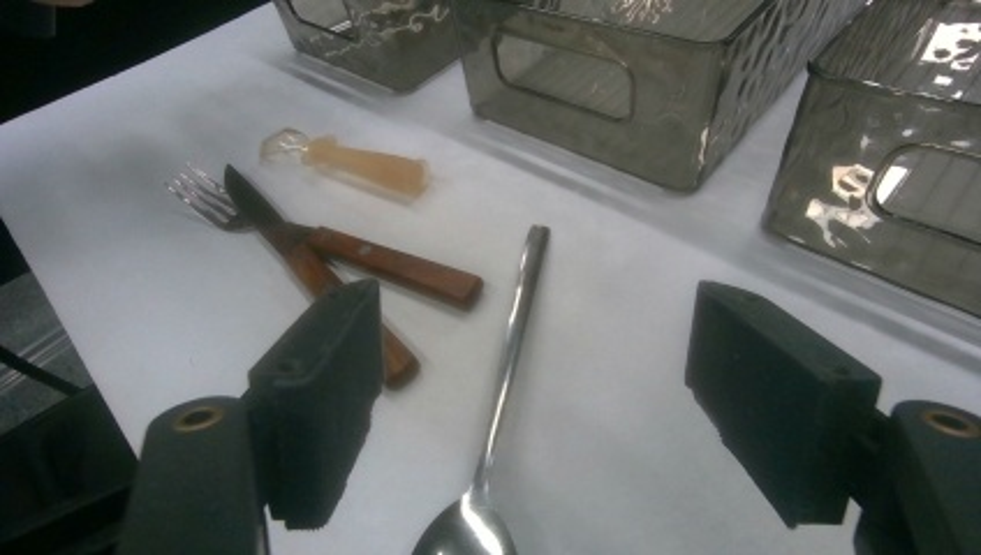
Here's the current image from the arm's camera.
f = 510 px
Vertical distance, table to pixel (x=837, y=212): 2.6 cm
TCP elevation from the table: 8.5 cm
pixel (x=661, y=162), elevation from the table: 1.6 cm
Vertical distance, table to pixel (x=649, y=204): 0.0 cm
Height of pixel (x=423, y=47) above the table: 2.3 cm
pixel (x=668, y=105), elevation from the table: 4.8 cm
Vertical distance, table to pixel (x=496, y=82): 3.1 cm
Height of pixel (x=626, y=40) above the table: 7.3 cm
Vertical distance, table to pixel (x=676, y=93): 5.4 cm
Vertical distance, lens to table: 17.7 cm
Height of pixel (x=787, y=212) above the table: 1.7 cm
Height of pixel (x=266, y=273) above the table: 0.0 cm
